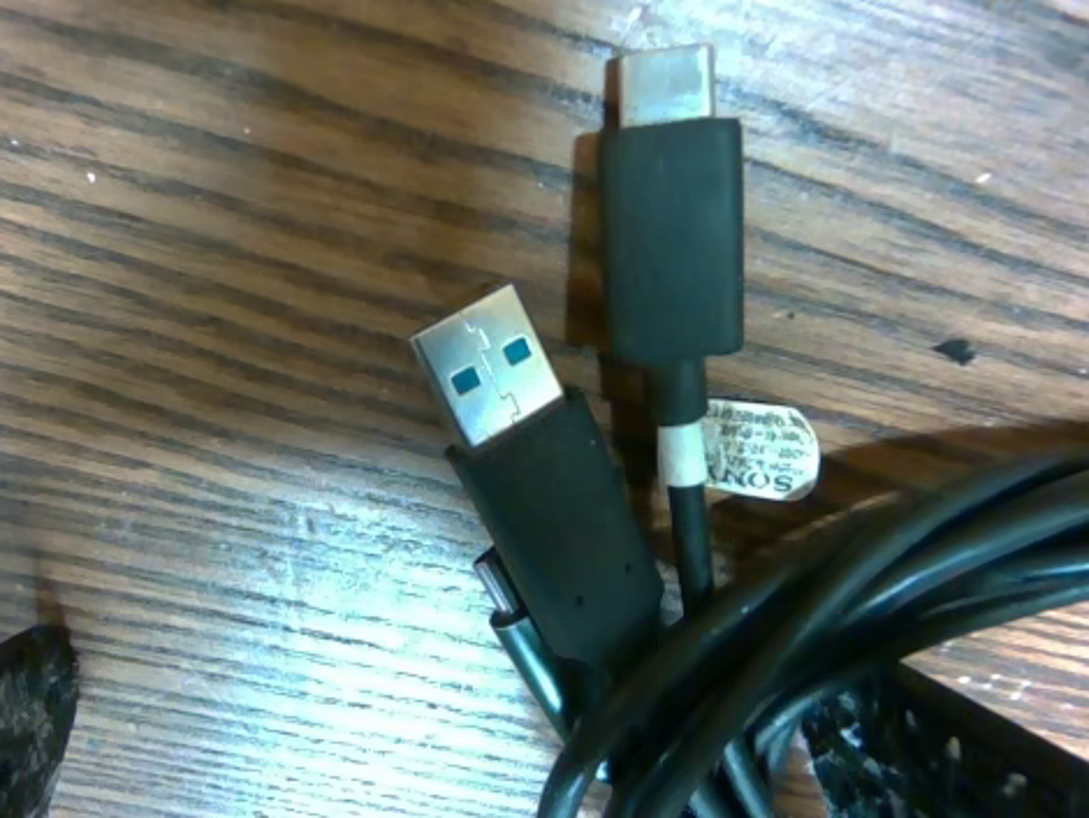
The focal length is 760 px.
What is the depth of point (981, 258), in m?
0.07
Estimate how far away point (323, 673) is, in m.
0.10
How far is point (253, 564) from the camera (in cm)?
9.1
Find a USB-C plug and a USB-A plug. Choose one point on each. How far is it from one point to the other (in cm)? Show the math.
USB-C plug: pixel (668, 193), depth ≈ 6.9 cm
USB-A plug: pixel (497, 381), depth ≈ 7.6 cm
Offset in the image plane ≈ 2.3 cm
Depth offset = 7.6 - 6.9 = 0.7 cm
Distance = √(offset in the image plane² + depth offset²) = √(2.3² + 0.7²) = 2.4 cm
